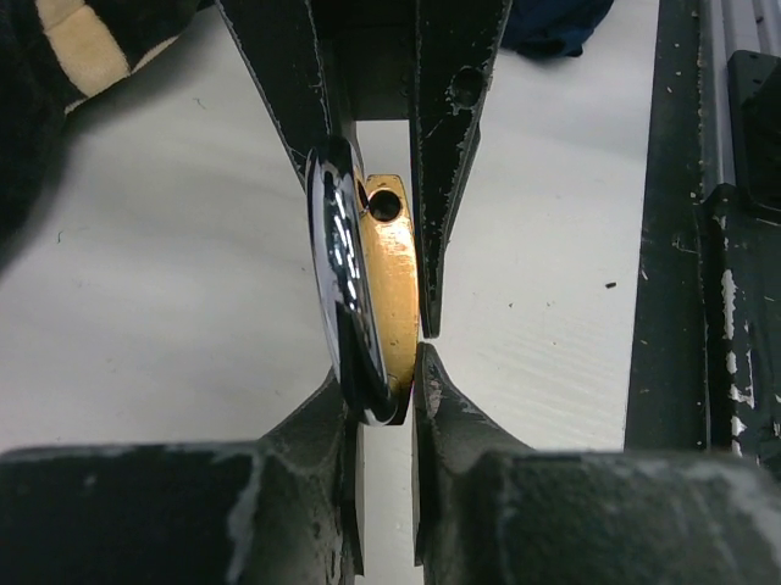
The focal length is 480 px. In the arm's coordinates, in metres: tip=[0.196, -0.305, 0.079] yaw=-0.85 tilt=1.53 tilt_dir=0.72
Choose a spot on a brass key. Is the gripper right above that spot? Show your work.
Brass key: at (391, 294)
Spot straight below the gripper: (390, 353)
Offset right in the picture ≈ 0.001 m
Offset up in the picture ≈ -0.002 m
Picture right, in the arm's axes = (cos(yaw), sin(yaw)) = (cos(-0.85), sin(-0.85)) = (0.660, -0.751)
Picture up, in the arm's axes = (-sin(yaw), cos(yaw)) = (0.751, 0.660)
Move = offset right · picture right + offset up · picture up = 0.001 · (0.660, -0.751) + (-0.002) · (0.751, 0.660) = (-0.001, -0.002) m
New position = tip + move = (0.196, -0.305) + (-0.001, -0.002) = (0.195, -0.307) m
Length of the move = √((-0.001)² + (-0.002)²) = 0.002 m
Lined up (within 0.02 m)? 0.002 < 0.02, so yes
